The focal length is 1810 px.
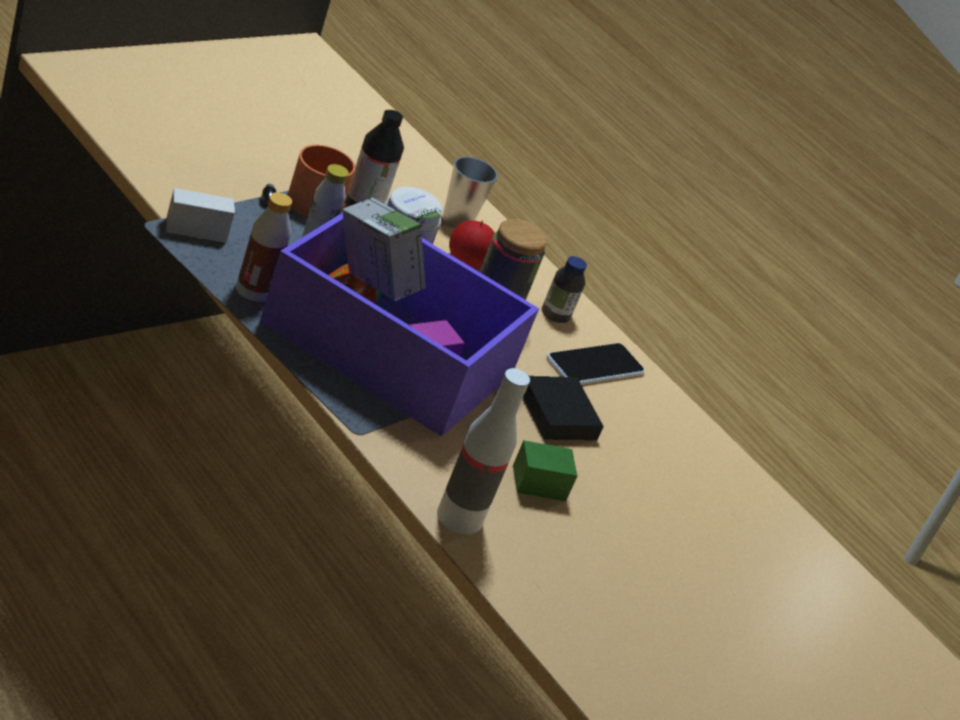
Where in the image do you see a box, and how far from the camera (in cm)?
(544, 470), 231.3 cm

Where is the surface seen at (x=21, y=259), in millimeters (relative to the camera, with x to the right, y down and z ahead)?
(-780, -171, 3080)

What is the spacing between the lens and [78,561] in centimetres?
286.7

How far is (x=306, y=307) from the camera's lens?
2.40 m

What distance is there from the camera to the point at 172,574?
9.542ft

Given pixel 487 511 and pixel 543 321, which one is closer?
pixel 487 511

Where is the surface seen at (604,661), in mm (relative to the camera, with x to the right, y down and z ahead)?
(147, 356, 2137)

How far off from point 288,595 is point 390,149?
2.520ft

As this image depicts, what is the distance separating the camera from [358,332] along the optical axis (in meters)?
2.37

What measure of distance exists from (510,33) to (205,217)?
2.47 metres

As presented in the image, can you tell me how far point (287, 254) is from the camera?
2377 millimetres

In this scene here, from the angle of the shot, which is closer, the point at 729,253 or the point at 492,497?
the point at 492,497

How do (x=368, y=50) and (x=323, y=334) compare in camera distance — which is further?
(x=368, y=50)

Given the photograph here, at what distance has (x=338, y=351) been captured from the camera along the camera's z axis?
7.875ft

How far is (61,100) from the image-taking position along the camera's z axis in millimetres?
2733

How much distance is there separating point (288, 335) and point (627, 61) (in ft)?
8.95

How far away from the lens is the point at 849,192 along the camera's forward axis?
474.7cm

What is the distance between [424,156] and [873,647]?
43.69 inches
